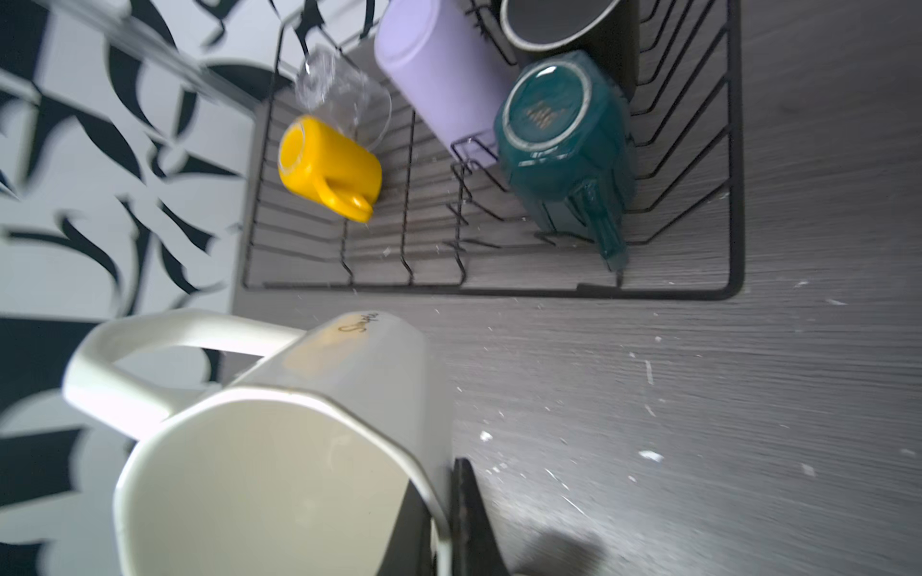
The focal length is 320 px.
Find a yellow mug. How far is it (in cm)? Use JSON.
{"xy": [328, 169], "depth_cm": 34.7}
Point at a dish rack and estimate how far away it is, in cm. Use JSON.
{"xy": [449, 236], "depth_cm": 36.7}
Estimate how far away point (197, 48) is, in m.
0.576
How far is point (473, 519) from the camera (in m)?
0.070
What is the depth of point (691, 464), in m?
0.228
